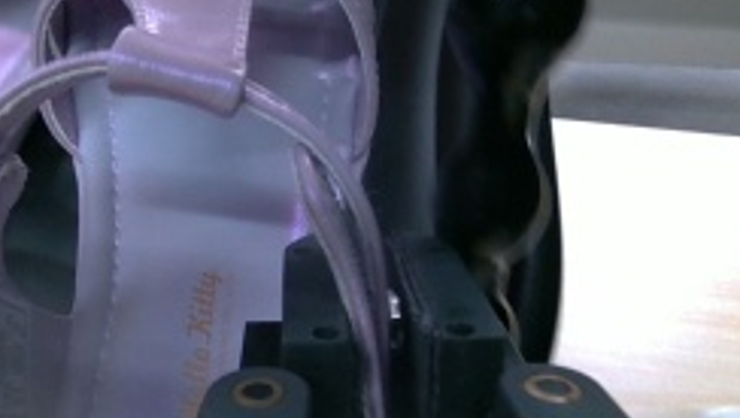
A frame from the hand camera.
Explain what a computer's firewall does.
A firewall monitors network traffic and blocks connections that its rules don't allow.
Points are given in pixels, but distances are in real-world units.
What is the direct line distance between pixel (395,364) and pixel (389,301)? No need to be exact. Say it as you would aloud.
one centimetre
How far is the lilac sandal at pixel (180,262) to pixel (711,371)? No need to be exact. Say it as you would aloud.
twenty-five centimetres
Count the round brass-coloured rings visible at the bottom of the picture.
There are two brass-coloured rings.
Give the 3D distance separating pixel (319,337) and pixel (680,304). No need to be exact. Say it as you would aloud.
twenty-nine centimetres
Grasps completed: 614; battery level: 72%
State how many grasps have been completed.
614 grasps
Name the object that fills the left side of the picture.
It is a shiny, pale purple sandal with straps.
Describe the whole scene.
A dark gripper reaches in from the bottom, with a thin strap of a shiny pale purple sandal between its jaws. The sandal's insole has gold lettering on it, and a dark object with a wavy edge stands behind the gripper. On the right there is a bright, pale surface with a grey band above it.
